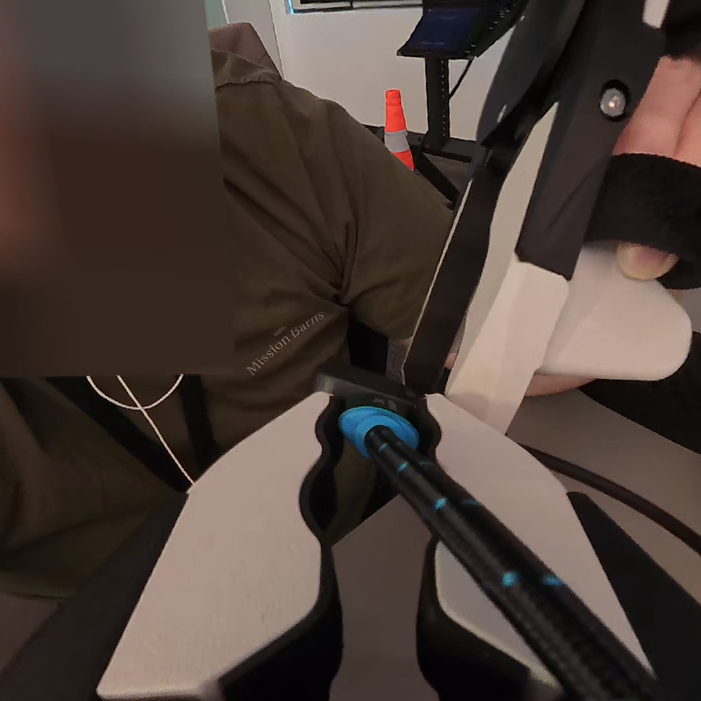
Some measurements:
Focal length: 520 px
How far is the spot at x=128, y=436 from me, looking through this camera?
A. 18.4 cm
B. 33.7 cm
B.
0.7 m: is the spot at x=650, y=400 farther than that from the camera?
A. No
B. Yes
A.
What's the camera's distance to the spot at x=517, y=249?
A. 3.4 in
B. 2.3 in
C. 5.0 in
C.
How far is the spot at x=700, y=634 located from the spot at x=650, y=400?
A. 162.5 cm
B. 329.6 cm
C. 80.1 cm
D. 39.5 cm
D.
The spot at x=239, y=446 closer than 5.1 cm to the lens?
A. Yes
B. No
B.
